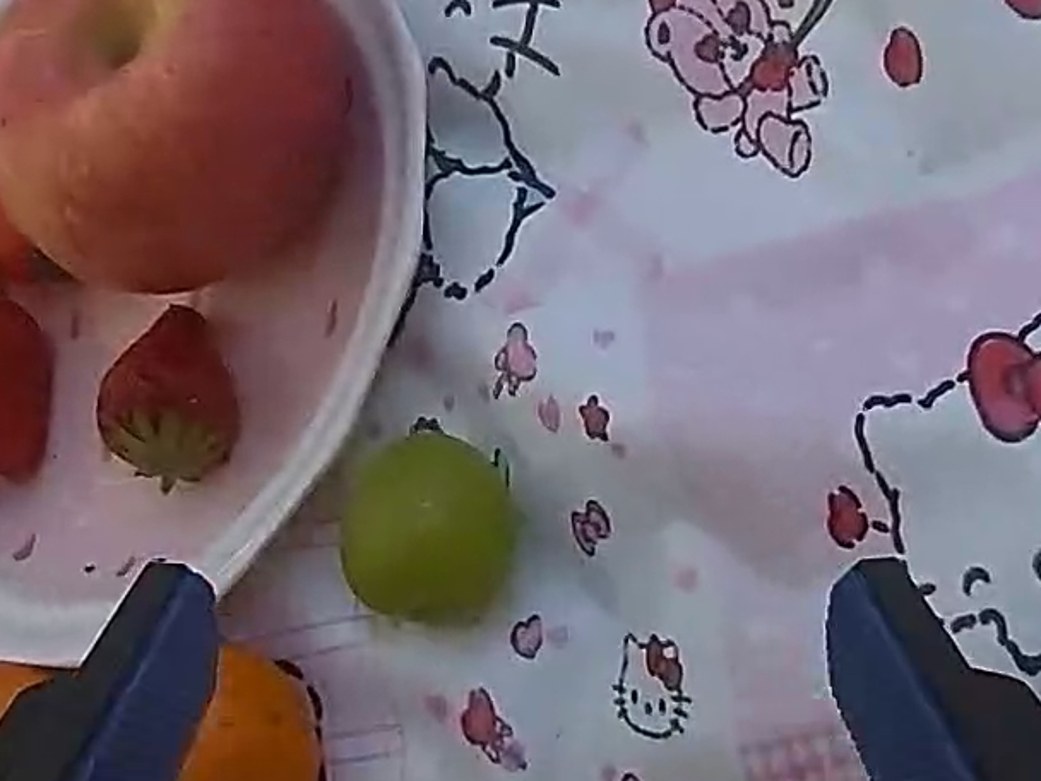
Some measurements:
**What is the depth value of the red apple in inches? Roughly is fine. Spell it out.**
seven inches

